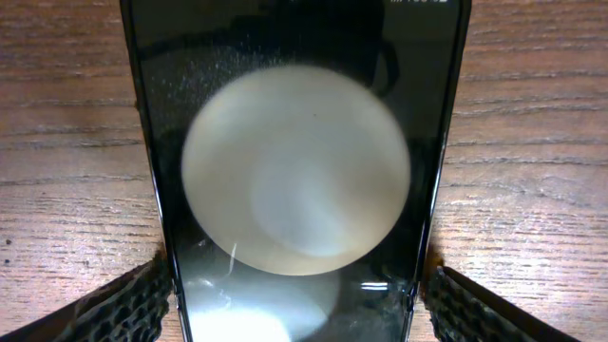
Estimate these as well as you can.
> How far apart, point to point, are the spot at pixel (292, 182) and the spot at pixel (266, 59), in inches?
Roughly 1.2 inches.
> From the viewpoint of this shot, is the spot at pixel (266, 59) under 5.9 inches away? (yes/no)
Yes.
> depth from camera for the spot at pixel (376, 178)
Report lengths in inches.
Roughly 3.2 inches.
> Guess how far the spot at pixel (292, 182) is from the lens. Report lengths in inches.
Roughly 3.2 inches.
